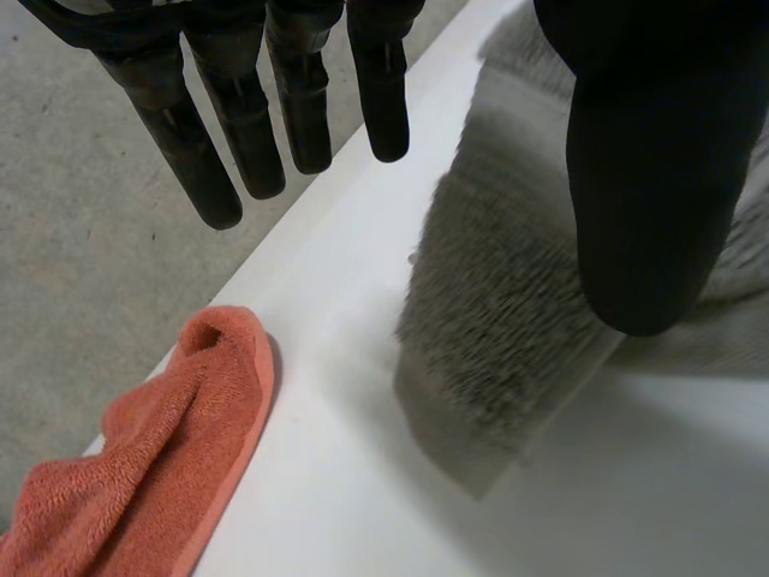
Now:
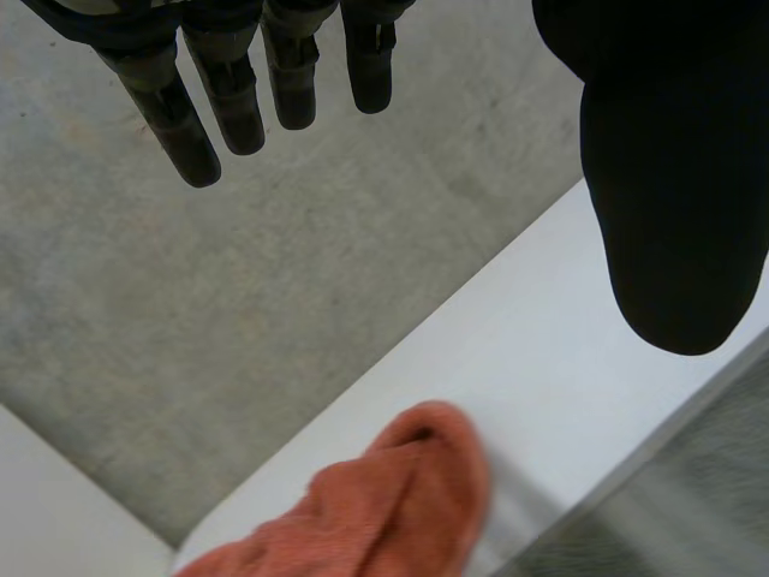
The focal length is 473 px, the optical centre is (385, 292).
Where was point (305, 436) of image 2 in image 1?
hidden
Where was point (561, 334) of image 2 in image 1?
[364, 220]
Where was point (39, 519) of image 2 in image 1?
out of view
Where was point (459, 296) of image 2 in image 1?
[294, 213]
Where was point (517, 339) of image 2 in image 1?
[330, 236]
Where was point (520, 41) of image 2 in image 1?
out of view
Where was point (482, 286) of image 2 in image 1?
[313, 198]
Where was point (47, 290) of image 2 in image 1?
out of view
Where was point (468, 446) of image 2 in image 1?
[252, 340]
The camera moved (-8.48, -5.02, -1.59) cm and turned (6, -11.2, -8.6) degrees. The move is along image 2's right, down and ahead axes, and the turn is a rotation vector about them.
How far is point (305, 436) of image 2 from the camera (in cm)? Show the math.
Same point in image 1: hidden, so can't triangulate
Depth by eye ≈ 59.4 cm
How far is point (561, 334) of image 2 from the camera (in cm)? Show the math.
Same point in image 1: (364, 220)
Lens distortion: small
With the camera's turn undone = (364, 220) rotated by (-6, 11.2, 8.6) degrees = (464, 274)
Shift in x = 464 − 561 = -97 px
Pixels from centre = 464 − 385 = 79 px
Depth = (focal length × move right − pixels from centre × move ahead) / shift = (473 × (-8.48) − 79 × (-1.59)) / (-97) = (-4011.04 − (-125.61)) / (-97) = -3885.43 / (-97) = 40.1 cm
